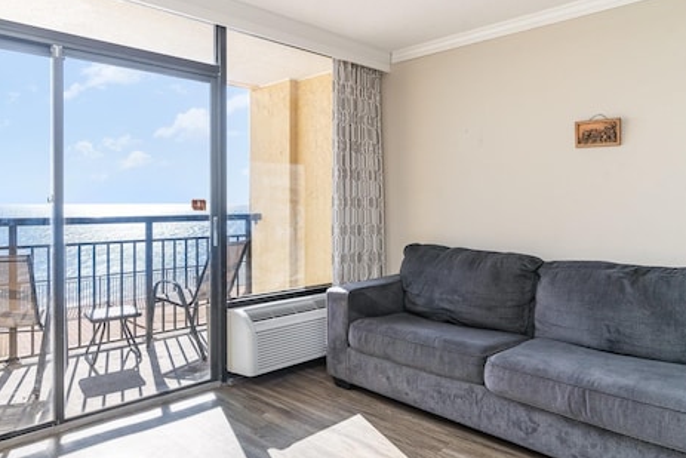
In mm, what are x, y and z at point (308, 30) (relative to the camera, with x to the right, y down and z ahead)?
(-257, -1493, 3488)

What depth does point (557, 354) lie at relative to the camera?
2516 millimetres

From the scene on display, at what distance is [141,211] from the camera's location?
2.98m

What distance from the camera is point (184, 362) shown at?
331cm

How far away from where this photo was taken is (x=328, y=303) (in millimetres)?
3396

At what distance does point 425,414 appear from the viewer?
117 inches

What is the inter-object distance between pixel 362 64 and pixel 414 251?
163 cm

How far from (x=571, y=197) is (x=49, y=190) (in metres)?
3.23

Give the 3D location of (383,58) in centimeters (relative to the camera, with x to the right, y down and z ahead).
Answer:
(35, -150, 412)

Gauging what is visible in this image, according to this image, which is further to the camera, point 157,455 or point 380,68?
point 380,68

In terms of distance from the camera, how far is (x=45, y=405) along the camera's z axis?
8.63ft

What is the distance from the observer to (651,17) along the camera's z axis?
112 inches

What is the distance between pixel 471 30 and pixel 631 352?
8.04 ft

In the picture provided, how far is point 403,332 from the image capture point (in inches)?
118

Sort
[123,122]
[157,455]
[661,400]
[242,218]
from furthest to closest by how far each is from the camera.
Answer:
1. [242,218]
2. [123,122]
3. [157,455]
4. [661,400]

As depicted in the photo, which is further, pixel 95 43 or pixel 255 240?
pixel 255 240

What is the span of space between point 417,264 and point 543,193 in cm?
102

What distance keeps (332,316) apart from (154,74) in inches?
78.9

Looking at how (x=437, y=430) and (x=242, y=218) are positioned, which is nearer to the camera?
(x=437, y=430)

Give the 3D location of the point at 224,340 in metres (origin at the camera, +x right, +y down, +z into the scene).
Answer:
(-0.83, 0.77, 3.32)

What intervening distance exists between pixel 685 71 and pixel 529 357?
6.20ft

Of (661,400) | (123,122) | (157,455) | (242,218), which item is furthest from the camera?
(242,218)

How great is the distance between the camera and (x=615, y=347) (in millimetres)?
2616
